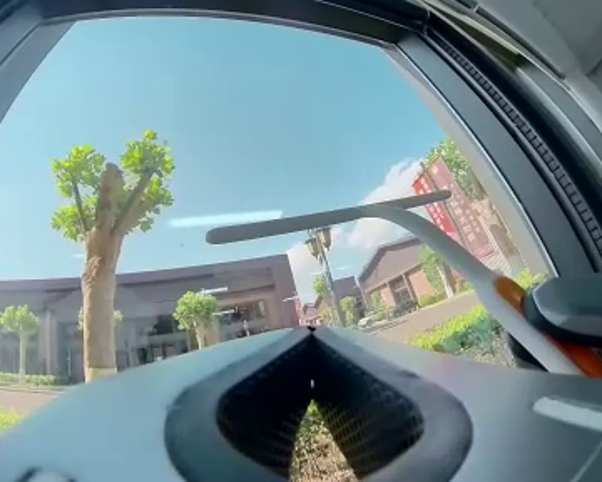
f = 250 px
Operator: Please tell me the depth of the spot at pixel (522, 335) as seen from the camera.
A. 35.2cm B. 8.6cm C. 4.2cm D. 17.3cm
Robot: B
Operator: Please tell me the depth of the spot at pixel (450, 250) as seen from the camera.
A. 19.1cm B. 12.1cm C. 7.7cm D. 30.2cm
Robot: B
Operator: Please tell me the depth of the spot at pixel (520, 305) as seen from the camera.
A. 8.9cm B. 13.2cm C. 6.1cm
Robot: A
Operator: Please tell me the depth of the spot at pixel (499, 149) as seen from the camera.
A. 63.1cm B. 31.9cm
Robot: B
Operator: Please tell me the depth of the spot at pixel (517, 352) as seen from the camera.
A. 13.4cm B. 9.0cm C. 30.0cm D. 20.1cm
Robot: B
Operator: Please tell me the depth of the spot at pixel (427, 64) as seen from the camera.
A. 22.1cm B. 40.0cm C. 12.2cm
Robot: B
Operator: How far from the camera would you say the spot at pixel (455, 99) is?
A. 36.8cm B. 62.7cm C. 21.6cm
Robot: A
Operator: Report the point-to-point distance between the spot at pixel (427, 64) and the spot at pixel (499, 149).
A. 61.8cm B. 23.9cm C. 14.9cm D. 38.4cm
Robot: B
